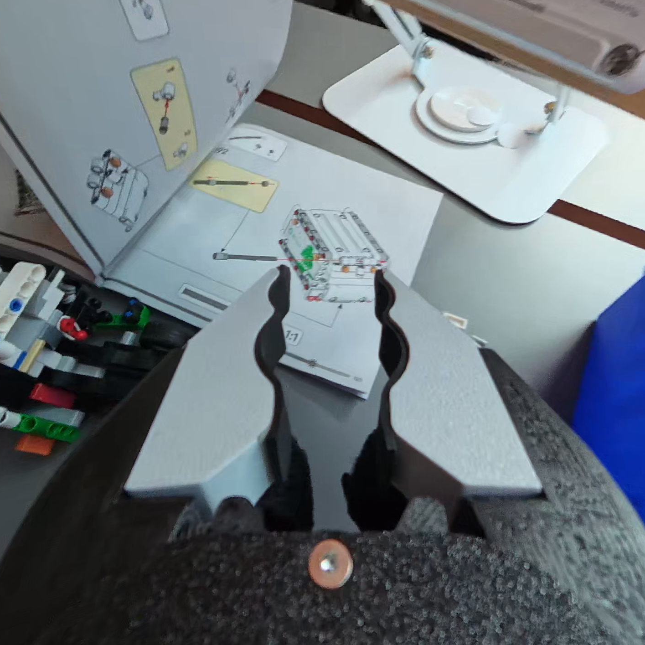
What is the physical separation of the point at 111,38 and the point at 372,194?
0.611 feet

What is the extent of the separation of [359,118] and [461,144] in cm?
9.4

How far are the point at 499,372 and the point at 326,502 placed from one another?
0.480 feet

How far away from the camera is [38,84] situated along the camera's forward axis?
139 mm

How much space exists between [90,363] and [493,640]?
220 mm

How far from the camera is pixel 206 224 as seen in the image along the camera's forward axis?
10.64 inches

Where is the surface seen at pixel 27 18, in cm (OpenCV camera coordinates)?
(-10.0, -10.4, 12.5)

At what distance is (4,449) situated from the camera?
0.702 ft

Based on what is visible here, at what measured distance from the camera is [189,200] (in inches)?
10.96

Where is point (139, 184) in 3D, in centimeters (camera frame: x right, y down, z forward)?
(-10.2, -7.8, 20.8)

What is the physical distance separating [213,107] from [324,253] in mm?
115

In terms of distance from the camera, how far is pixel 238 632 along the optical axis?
4.5 centimetres

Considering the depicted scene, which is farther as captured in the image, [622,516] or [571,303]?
[571,303]

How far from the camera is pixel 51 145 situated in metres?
0.156

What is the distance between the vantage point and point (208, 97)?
21.6cm

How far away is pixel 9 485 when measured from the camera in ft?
0.675

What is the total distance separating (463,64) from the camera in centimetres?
35.5

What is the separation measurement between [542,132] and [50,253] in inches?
15.72

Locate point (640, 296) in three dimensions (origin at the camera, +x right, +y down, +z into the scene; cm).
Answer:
(17.2, -1.4, 19.1)
